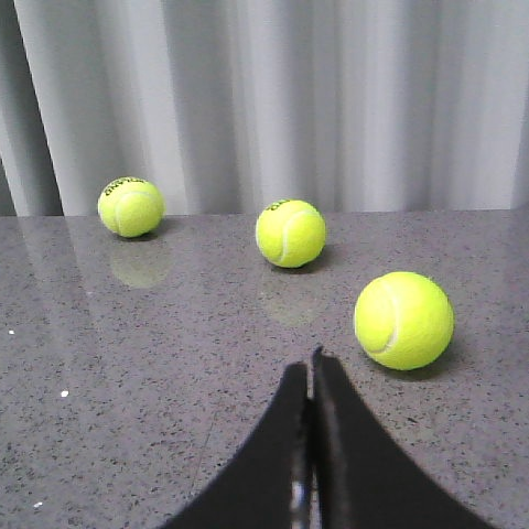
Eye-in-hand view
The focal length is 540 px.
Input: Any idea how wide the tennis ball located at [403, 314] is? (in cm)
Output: 6.5 centimetres
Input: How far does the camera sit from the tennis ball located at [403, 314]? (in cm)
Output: 35.1 centimetres
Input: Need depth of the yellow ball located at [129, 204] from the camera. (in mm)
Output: 587 millimetres
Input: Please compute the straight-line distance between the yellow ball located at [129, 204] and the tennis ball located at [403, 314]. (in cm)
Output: 35.8 centimetres
